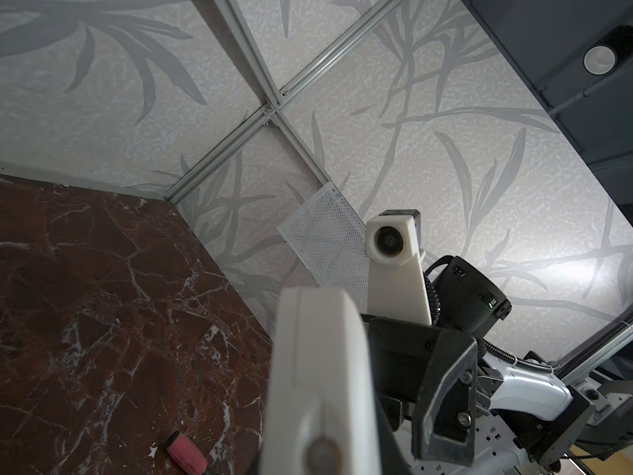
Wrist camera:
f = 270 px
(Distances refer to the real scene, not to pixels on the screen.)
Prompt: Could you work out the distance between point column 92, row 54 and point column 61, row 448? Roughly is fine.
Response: ~44 centimetres

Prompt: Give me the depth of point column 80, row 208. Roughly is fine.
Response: ~46 centimetres

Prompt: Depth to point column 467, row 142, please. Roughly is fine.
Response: ~71 centimetres

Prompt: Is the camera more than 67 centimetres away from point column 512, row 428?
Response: no

